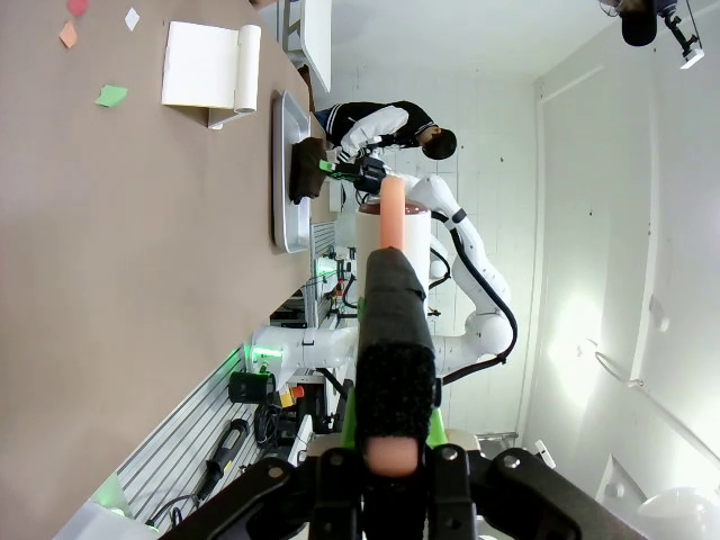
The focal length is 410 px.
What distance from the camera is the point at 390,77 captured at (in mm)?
4161

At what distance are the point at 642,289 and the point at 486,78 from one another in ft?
9.63

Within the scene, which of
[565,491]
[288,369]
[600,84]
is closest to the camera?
[565,491]

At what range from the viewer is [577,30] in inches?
97.71

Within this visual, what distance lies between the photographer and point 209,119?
19.64 inches

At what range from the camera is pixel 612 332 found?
254.2 centimetres

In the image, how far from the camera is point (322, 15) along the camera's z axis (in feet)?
4.69

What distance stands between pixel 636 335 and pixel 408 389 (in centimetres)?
279.3

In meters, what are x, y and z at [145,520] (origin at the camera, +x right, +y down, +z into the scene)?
(-0.346, 0.393, 0.510)

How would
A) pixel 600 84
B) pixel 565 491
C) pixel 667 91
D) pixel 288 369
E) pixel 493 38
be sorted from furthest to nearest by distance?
1. pixel 493 38
2. pixel 600 84
3. pixel 667 91
4. pixel 288 369
5. pixel 565 491

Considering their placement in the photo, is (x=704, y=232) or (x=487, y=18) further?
(x=487, y=18)

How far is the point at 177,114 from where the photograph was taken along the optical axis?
410 mm

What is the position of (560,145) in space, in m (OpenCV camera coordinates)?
(1.903, -1.238, 3.429)

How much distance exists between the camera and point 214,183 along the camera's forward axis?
0.54 meters

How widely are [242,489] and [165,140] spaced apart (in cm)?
40.9

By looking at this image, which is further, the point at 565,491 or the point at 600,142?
the point at 600,142

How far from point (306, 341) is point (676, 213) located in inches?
82.67

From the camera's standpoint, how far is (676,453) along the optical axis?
5.261 ft

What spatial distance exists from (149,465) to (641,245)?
2.73 metres

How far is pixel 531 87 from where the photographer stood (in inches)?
154.67

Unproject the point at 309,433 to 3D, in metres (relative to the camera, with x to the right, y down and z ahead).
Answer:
(-0.198, 0.617, 1.511)

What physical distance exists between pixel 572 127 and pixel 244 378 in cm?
343.9
